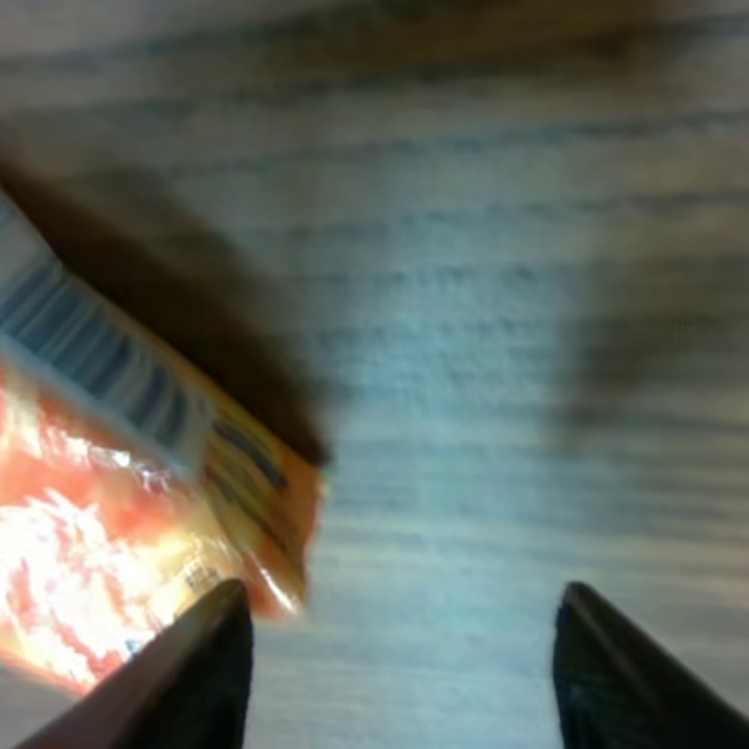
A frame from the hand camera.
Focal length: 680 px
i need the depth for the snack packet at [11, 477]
8.2 centimetres
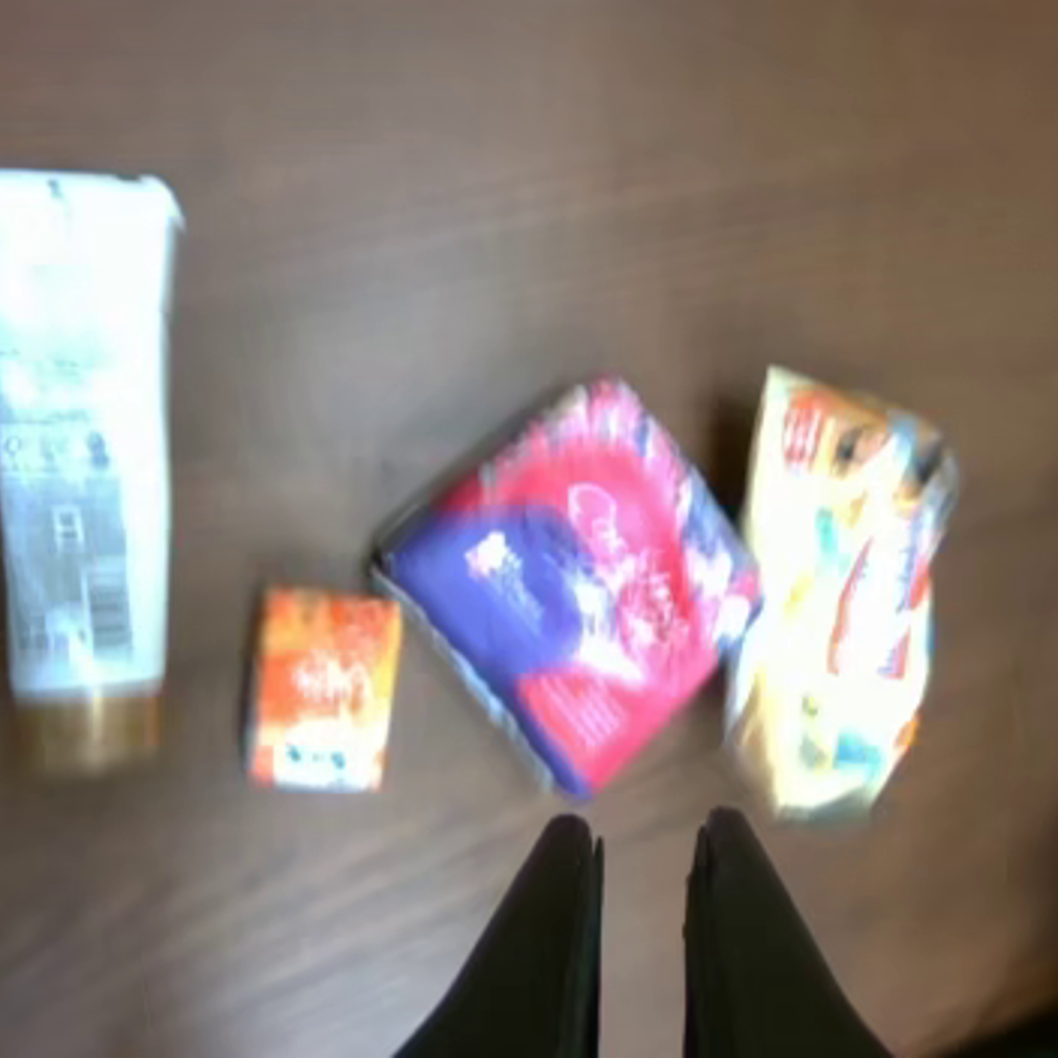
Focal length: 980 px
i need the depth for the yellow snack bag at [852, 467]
42.5 centimetres
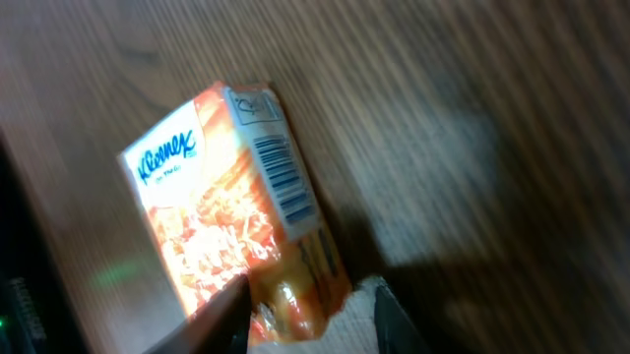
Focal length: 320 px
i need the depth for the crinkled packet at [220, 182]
9.1 centimetres
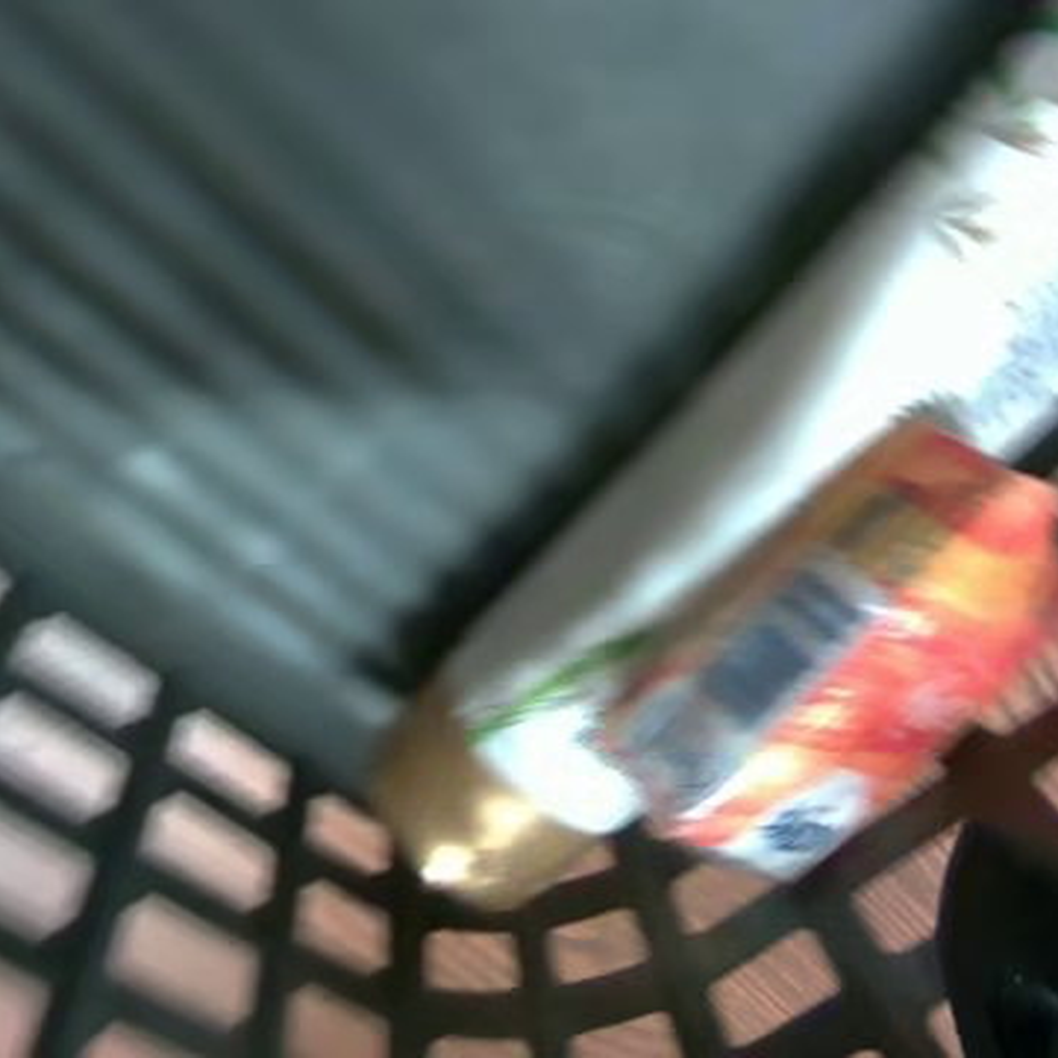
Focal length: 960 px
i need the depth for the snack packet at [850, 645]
13.9 centimetres
